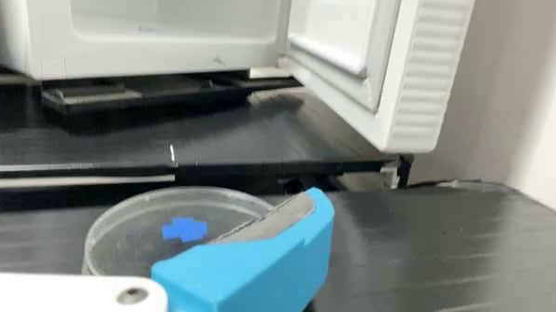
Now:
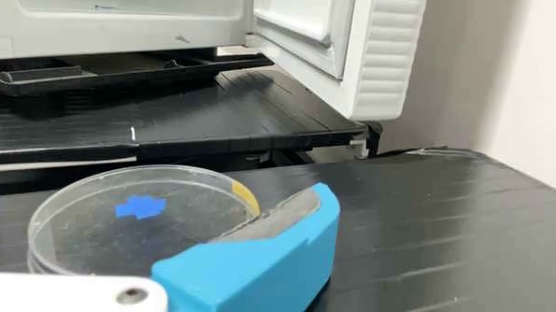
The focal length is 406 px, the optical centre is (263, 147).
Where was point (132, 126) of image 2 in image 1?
[171, 146]
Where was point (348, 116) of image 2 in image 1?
[381, 148]
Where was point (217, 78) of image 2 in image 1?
[250, 98]
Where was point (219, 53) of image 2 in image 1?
[252, 74]
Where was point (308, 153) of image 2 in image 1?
[339, 179]
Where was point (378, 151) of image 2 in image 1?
[409, 181]
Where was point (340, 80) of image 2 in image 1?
[375, 113]
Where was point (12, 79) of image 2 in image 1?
[63, 98]
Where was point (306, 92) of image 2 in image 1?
[337, 119]
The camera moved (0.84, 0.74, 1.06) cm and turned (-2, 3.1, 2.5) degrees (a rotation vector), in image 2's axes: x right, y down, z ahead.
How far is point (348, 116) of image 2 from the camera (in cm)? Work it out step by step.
In image 1: (381, 148)
Lens distortion: small
Corrected for the turn = (381, 148) rotated by (2, -3.1, -2.5) degrees = (357, 129)
Shift in y = 129 - 116 = 13 px
Pixels from centre = 129 - 147 = -18 px
Depth = (focal length * move down - pixels from centre * move ahead) / shift = (406 * 0.74 - (-18) * 1.06) / 13 = (300.44 - (-19.08)) / 13 = 319.52 / 13 = 24.6 cm
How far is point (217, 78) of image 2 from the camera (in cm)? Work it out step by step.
In image 1: (250, 98)
Lens distortion: small
Corrected for the turn = (250, 98) rotated by (2, -3.1, -2.5) degrees = (225, 84)
Shift in x = 225 - 217 = 8 px, too small to triangulate
Estimated depth: about 49.6 cm
